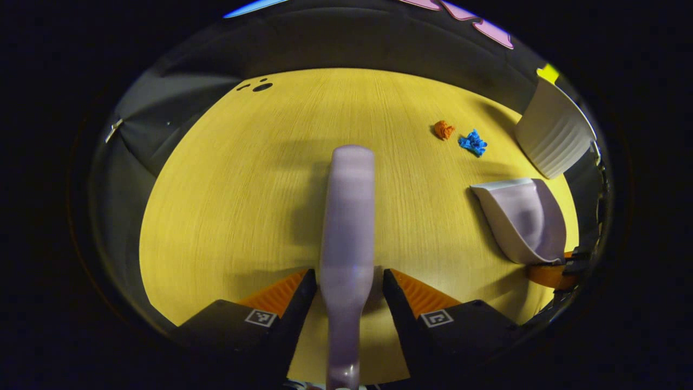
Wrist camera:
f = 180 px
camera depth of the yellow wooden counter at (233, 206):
0.172 m
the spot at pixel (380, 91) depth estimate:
0.284 m
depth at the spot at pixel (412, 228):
0.163 m
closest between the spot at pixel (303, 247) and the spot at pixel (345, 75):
The spot at pixel (303, 247)
